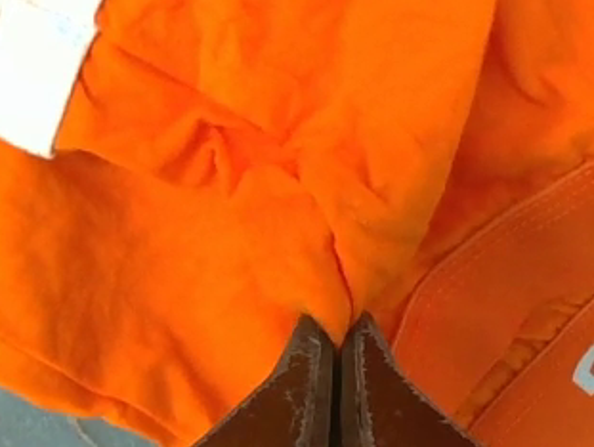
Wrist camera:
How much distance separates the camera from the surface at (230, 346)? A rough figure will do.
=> 0.17 meters
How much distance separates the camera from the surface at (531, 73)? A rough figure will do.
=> 0.15 meters
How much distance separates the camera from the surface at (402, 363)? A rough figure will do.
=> 0.16 meters
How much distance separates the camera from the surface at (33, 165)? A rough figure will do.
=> 0.16 meters
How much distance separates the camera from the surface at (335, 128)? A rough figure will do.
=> 0.14 meters
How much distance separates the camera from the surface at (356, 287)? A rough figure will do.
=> 0.14 meters
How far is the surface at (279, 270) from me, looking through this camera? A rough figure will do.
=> 0.15 meters
